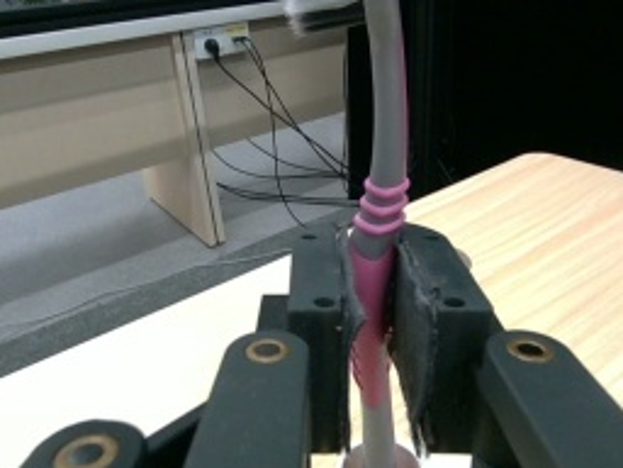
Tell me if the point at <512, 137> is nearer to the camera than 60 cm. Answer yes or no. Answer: No.
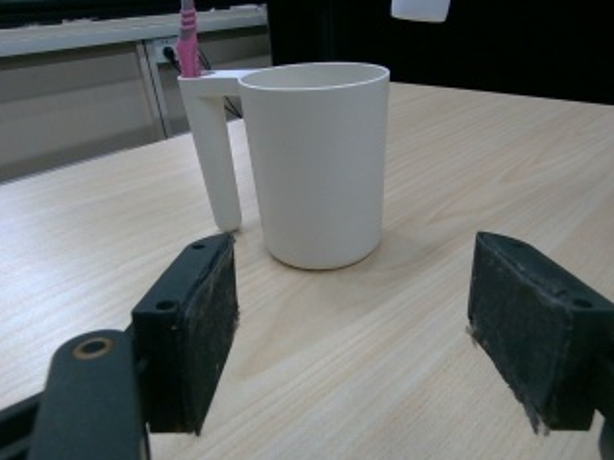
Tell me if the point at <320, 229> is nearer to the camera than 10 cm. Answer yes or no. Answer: No.
